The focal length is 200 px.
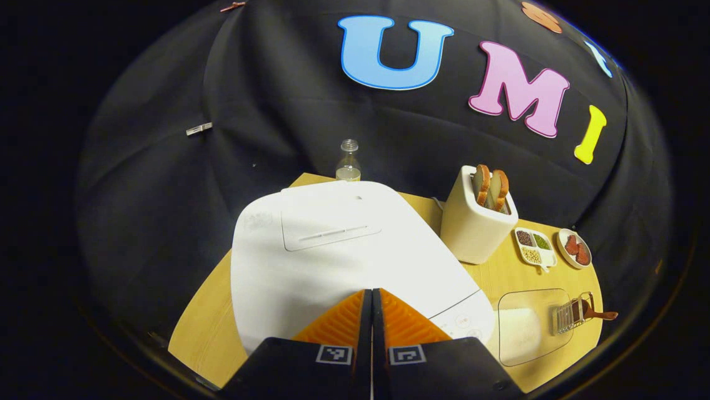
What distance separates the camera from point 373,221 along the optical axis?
0.220 m

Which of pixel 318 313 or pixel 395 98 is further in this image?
pixel 395 98

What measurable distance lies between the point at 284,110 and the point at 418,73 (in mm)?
410

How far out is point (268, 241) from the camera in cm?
18.6

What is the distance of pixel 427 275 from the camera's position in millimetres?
161

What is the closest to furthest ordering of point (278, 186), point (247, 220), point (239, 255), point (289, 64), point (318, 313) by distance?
point (318, 313) → point (239, 255) → point (247, 220) → point (289, 64) → point (278, 186)

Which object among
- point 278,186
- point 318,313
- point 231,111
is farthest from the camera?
point 278,186

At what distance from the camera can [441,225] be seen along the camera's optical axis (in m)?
0.477

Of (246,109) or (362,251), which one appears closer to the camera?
(362,251)

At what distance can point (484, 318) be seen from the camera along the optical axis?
4.64 inches

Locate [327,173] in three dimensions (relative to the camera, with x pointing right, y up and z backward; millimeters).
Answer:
(-93, 102, -662)

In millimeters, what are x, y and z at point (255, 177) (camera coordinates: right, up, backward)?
(-395, 103, -721)

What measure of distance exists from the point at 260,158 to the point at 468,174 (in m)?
0.675

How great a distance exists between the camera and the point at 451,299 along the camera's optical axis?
0.139m

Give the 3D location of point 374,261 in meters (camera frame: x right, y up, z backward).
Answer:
(0.017, -0.064, -0.175)

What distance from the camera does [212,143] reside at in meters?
0.589

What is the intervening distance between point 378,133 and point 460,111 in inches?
9.89

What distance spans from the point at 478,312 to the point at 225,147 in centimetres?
85.6

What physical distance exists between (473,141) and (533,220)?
0.459 meters

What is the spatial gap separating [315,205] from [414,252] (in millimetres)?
131

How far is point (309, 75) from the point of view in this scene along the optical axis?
470 millimetres

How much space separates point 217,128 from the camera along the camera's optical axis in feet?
1.880

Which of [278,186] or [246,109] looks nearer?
[246,109]
